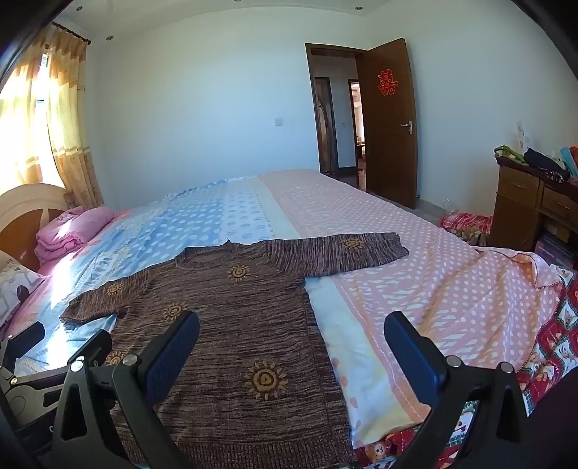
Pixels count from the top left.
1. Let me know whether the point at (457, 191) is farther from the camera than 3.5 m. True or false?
False
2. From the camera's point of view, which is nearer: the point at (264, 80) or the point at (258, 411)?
The point at (258, 411)
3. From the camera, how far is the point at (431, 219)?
1.93 m
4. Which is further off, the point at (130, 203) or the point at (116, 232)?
The point at (130, 203)
